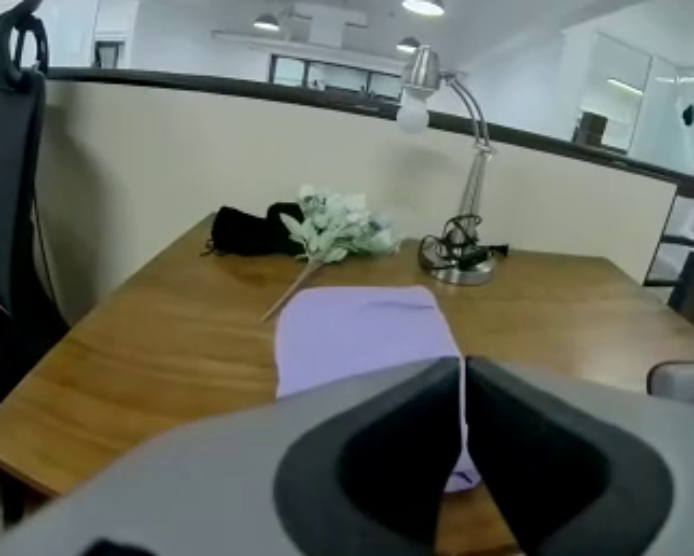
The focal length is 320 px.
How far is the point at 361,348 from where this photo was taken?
1.266ft

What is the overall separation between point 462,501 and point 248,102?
0.72 metres

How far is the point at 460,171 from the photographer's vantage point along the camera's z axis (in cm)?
63.8

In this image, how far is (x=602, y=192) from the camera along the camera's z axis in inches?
24.21

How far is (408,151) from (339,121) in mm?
156

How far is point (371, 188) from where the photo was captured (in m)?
0.68

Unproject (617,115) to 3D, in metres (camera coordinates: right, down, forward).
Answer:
(3.031, -1.794, 2.518)

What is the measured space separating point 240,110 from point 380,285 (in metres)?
0.46

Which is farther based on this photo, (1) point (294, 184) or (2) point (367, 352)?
(1) point (294, 184)

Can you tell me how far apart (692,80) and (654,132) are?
80.8 cm

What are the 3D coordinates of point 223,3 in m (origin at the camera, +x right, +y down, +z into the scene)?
(-2.193, -3.887, 3.942)

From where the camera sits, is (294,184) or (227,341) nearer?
(227,341)

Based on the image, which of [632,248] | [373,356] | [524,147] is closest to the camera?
[373,356]

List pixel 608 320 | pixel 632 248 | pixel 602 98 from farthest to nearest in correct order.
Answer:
pixel 602 98
pixel 632 248
pixel 608 320

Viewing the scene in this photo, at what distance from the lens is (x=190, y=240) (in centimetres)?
62.1

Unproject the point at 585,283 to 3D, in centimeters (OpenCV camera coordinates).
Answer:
(49.7, 3.4, 57.6)

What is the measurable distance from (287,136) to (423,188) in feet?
1.00

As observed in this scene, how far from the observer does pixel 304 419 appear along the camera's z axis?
7.8 centimetres

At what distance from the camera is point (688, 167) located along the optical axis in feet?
6.77

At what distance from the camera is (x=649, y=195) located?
59.8 cm

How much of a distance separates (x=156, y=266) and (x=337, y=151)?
0.39 metres

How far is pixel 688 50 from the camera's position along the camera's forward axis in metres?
1.68

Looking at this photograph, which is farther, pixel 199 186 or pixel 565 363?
pixel 199 186
